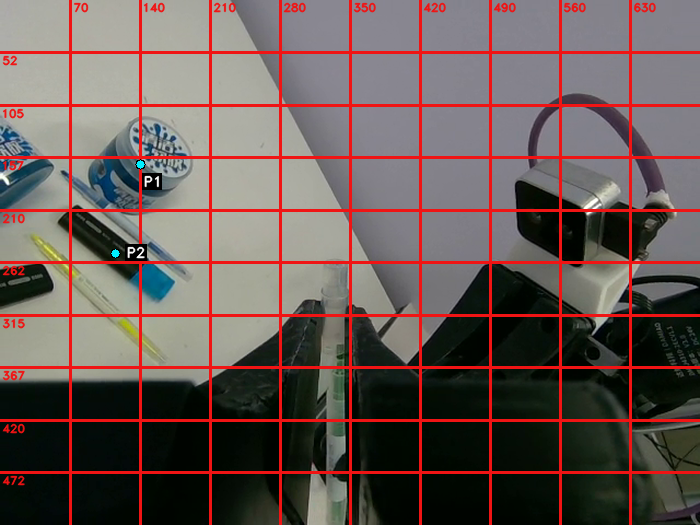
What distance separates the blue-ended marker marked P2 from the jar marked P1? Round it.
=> 8 centimeters
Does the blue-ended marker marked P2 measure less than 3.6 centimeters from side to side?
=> yes
